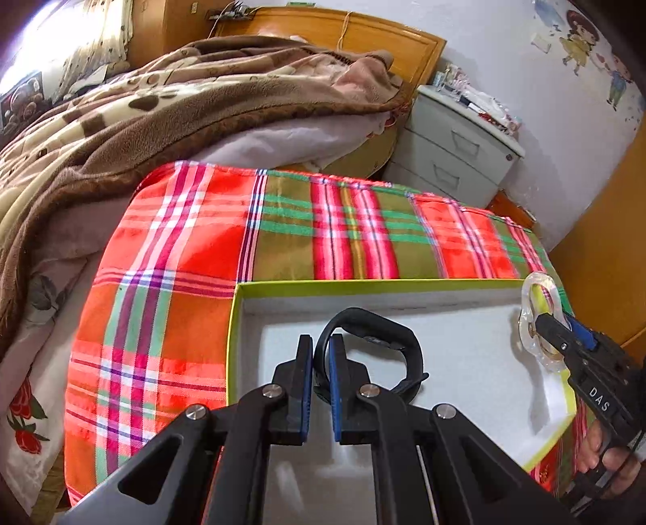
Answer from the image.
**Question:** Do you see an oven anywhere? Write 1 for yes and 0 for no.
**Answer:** 0

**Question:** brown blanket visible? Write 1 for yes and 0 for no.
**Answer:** 1

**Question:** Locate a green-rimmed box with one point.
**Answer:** x=363, y=285

